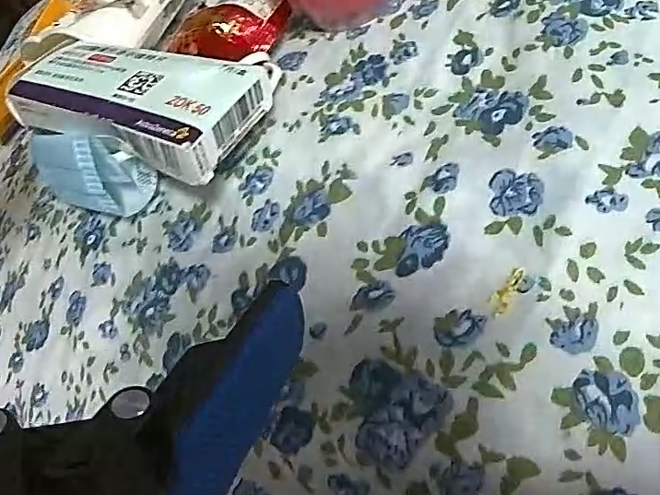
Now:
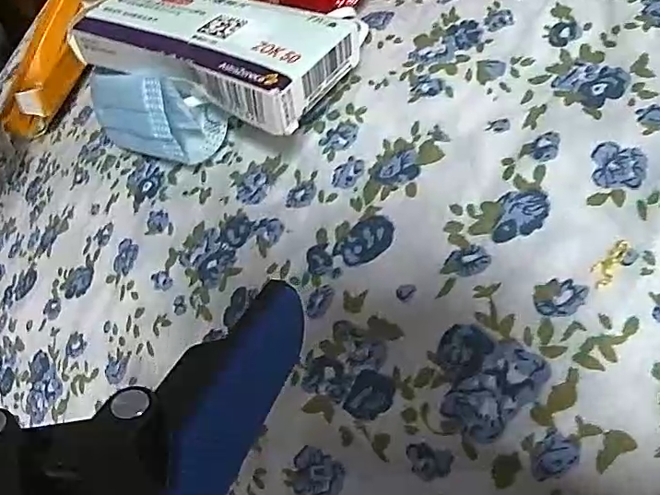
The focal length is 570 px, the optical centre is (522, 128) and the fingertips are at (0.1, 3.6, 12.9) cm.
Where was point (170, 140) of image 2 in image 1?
[104, 195]
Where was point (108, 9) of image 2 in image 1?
[39, 71]
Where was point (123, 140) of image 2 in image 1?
[65, 196]
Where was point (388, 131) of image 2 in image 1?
[301, 173]
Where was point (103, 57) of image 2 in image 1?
[38, 119]
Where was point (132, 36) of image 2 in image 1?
[60, 98]
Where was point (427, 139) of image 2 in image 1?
[335, 178]
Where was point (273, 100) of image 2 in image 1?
[186, 153]
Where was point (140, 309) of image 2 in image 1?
[91, 358]
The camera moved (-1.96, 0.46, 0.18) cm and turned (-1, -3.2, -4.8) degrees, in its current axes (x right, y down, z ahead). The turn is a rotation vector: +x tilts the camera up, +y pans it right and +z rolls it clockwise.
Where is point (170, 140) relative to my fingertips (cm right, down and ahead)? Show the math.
Match in image 1: (104, 195)
Lens distortion: too large to triangulate
Depth by eye ≈ 16.7 cm
Right of the camera ≈ -11.9 cm
Down from the camera ≈ 0.4 cm
From the fingertips = (right, down, depth) − fingertips = (-11.9, 0.4, 16.7) − (0.1, 3.6, 12.9) = (-12.0, -3.2, 3.8) cm
Between the fingers? no
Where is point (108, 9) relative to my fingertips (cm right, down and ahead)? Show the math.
Match in image 1: (39, 71)
Lens distortion: large, but it has little effect on this depth
Corrected for the turn = (39, 71) rotated by (1, 3.2, 4.8) degrees = (97, 26)
Parallax in y = 26 − 9 = 17 px
Pixels from centre = 26 − 128 = -102 px
Depth = (focal length × move down − pixels from centre × move ahead) / parallax = (570 × 0.46 − (-102) × 0.18) / 17 = (262.2 − (-18.36)) / 17 = 280.56 / 17 = 16.5 cm
Right of the camera ≈ -15.2 cm
Down from the camera ≈ -4.4 cm
From the fingertips = (right, down, depth) − fingertips = (-15.2, -4.4, 16.5) − (0.1, 3.6, 12.9) = (-15.3, -8.0, 3.6) cm
Between the fingers? no
